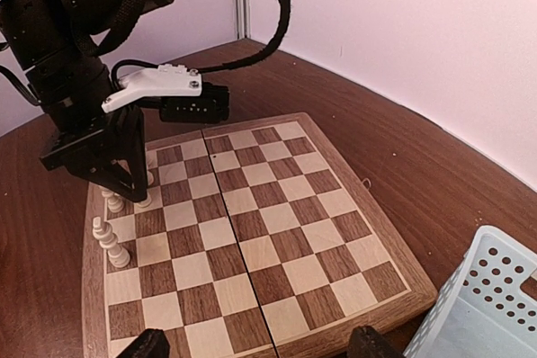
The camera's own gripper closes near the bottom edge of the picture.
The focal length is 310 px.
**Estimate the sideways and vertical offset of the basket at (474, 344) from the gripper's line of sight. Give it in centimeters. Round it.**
19 centimeters to the right and 12 centimeters down.

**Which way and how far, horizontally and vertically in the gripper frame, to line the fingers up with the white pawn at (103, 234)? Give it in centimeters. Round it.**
You'd move 12 centimeters to the left and 3 centimeters down.

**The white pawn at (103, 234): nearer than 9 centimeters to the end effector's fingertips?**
Nope

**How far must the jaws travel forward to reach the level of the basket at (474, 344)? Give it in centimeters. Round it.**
About 6 centimeters along the axis.

